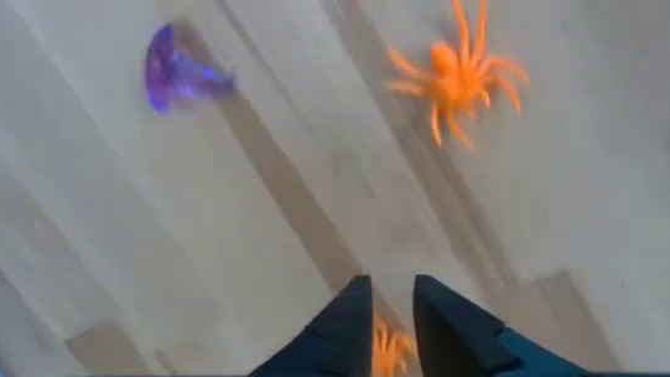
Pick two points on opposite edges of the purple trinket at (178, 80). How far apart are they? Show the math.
Actual span ≈ 2.0 cm
Endpoints: (155, 109), (195, 62)
Span in pixels = √((195 - 155)² + (109 - 62)²) = 62 px
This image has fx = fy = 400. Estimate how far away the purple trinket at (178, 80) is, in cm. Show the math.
Depth = focal length × actual span / span in pixels = 400 × 2.0 / 62 = 12.9 cm
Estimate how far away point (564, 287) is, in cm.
11.8
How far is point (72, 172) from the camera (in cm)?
14.5
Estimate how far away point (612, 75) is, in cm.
9.6
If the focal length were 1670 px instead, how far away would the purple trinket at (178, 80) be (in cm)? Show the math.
Depth = focal length × actual span / span in pixels = 1670 × 2.0 / 62 = 53.9 cm
